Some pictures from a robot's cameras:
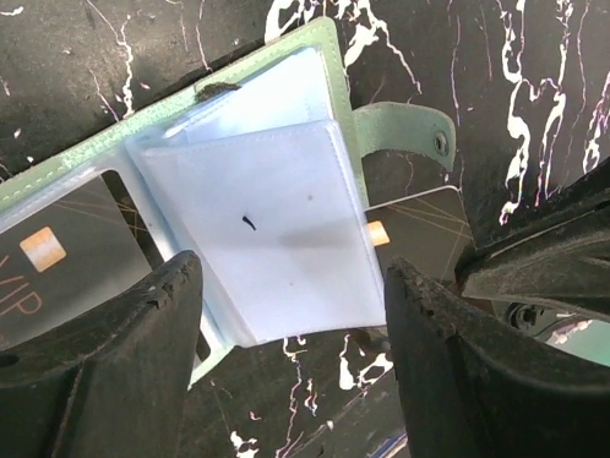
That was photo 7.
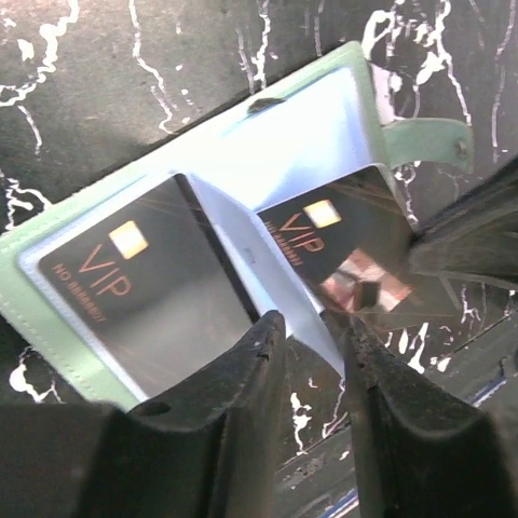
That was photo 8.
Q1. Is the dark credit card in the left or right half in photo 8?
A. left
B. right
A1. A

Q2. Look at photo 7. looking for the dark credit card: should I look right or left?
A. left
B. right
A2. A

